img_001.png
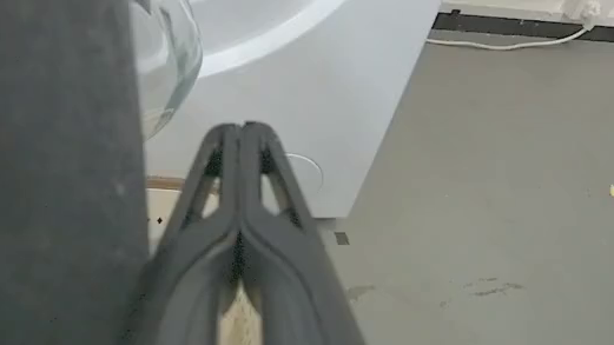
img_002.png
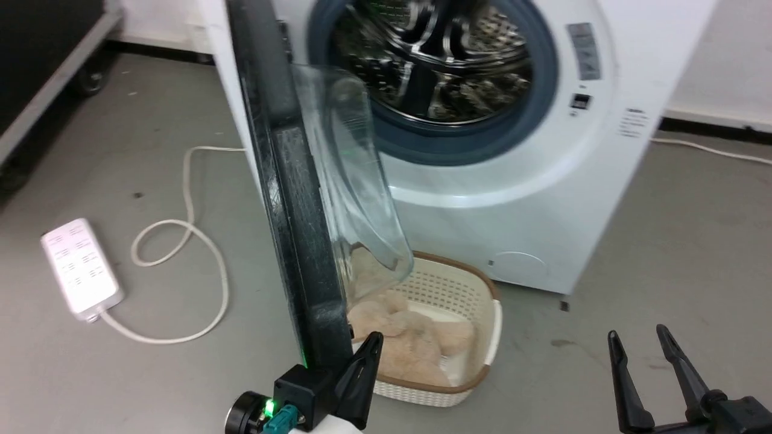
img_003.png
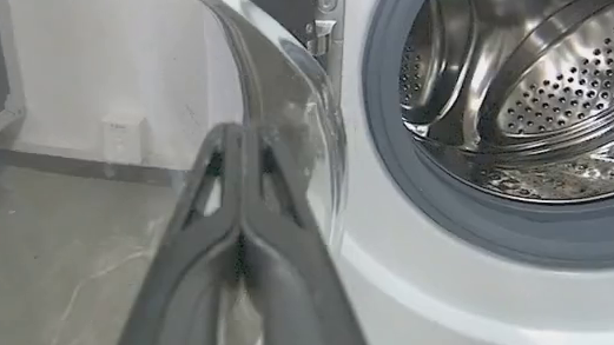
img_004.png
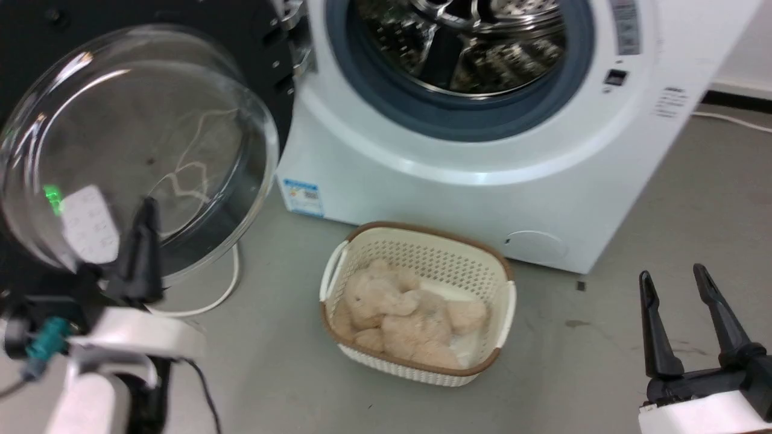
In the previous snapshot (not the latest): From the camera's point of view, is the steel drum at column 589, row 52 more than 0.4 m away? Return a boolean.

true

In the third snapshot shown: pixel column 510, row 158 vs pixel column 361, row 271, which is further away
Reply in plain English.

Out of pixel column 510, row 158 and pixel column 361, row 271, the one further from the camera is pixel column 510, row 158.

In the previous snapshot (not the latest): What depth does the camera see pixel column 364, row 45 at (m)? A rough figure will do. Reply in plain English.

The distance between the lens and pixel column 364, row 45 is 0.46 m.

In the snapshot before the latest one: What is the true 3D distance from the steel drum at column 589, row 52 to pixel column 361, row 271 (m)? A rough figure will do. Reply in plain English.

The 3D distance between the steel drum at column 589, row 52 and pixel column 361, row 271 comes to 0.47 m.

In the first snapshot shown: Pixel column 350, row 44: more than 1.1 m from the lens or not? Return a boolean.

false

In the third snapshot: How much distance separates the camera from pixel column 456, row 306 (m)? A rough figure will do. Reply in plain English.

The range from the camera to pixel column 456, row 306 is 0.56 m.

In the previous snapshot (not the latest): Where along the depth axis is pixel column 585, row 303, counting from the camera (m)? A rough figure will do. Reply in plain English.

From where the picture was taken, pixel column 585, row 303 is about 0.54 m away.

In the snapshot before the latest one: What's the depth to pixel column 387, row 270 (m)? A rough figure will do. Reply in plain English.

The z-distance from the camera to pixel column 387, row 270 is 0.55 m.

